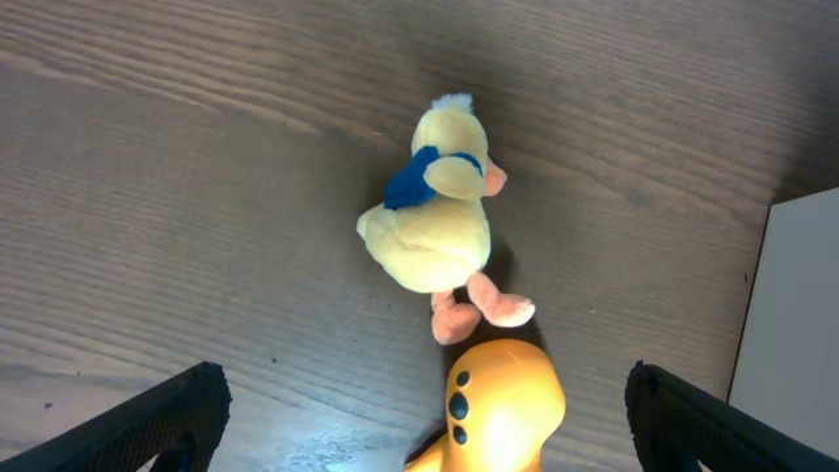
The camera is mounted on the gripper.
Seen from the wrist camera, if a straight sideways move brings the gripper against the yellow toy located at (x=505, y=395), which side of the yellow toy, left or right, stays untouched? Answer: right
Would an arrow drawn from the gripper pointing away from the yellow toy aim to the right or left? Answer: left
